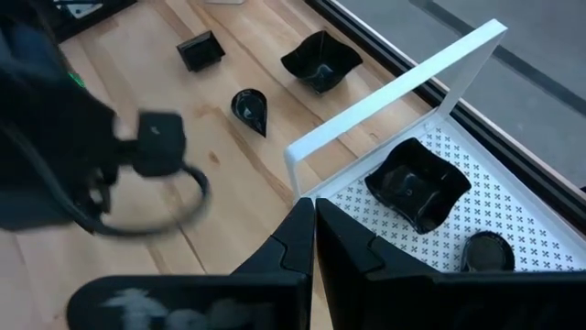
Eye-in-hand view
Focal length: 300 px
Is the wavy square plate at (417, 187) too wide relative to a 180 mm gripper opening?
no
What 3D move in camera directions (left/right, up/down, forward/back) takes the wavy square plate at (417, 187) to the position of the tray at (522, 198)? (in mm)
120 mm right, 12 mm down and 9 mm back
